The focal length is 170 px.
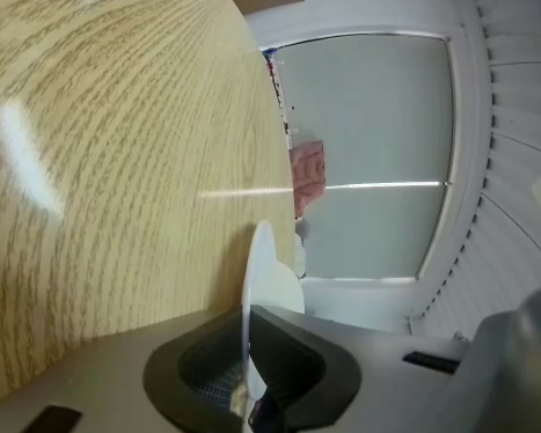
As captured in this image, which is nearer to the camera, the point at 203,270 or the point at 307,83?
the point at 203,270

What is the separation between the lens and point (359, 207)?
2166 mm

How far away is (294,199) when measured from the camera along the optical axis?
1.825 metres

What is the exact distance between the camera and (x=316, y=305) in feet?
9.827

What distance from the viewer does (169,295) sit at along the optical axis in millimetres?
63

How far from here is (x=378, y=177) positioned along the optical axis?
6.354 feet

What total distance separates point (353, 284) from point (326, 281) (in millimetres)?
469

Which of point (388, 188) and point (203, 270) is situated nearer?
point (203, 270)

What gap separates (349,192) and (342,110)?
952 mm

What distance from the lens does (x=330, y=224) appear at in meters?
2.371

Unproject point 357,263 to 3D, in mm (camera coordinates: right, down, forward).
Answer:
(1363, 717, 2581)

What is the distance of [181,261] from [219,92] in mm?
110

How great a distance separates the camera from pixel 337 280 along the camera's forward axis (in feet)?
9.397

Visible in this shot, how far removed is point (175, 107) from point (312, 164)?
6.419ft

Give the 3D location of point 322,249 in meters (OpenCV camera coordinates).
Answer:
(0.793, 0.494, 2.604)

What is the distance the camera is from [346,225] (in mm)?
2324

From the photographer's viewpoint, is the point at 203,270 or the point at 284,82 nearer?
the point at 203,270
